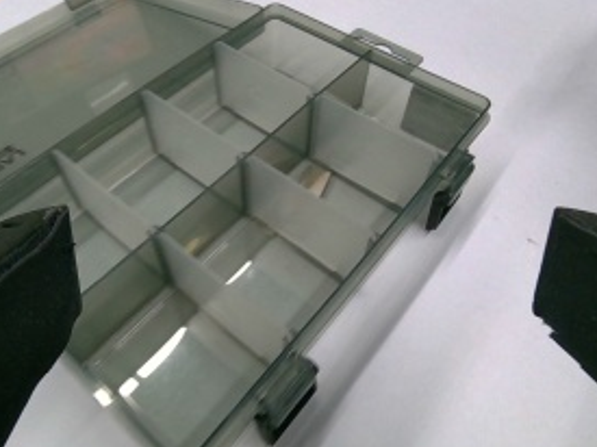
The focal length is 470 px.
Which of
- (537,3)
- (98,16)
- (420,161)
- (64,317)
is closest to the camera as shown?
(64,317)

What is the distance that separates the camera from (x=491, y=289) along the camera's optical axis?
20.8 centimetres

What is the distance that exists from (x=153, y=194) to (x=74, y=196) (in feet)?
0.12

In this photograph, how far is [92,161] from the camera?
0.755 ft

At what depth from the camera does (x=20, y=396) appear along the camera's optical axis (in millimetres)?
70

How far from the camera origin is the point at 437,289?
0.21 m

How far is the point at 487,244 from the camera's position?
0.730 ft

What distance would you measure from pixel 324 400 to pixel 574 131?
0.21 m

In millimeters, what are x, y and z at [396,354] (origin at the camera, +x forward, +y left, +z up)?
(189, -38, -52)

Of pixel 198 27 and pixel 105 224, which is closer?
pixel 105 224

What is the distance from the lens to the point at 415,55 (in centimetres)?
24.6

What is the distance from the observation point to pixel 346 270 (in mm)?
197

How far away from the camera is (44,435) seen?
163 mm

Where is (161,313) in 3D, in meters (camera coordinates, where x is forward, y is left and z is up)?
(0.190, 0.056, -0.037)

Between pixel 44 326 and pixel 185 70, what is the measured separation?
18.0 cm

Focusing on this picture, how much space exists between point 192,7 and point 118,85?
0.07m

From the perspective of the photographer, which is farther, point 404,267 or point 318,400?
point 404,267

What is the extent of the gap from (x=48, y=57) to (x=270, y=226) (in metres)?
0.19

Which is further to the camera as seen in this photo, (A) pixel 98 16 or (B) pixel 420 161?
(A) pixel 98 16

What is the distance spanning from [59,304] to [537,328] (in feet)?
0.61

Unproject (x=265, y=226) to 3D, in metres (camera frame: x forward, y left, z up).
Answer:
(0.215, 0.015, -0.001)

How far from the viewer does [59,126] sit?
246 millimetres

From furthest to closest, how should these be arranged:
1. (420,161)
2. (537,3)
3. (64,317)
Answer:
(537,3)
(420,161)
(64,317)
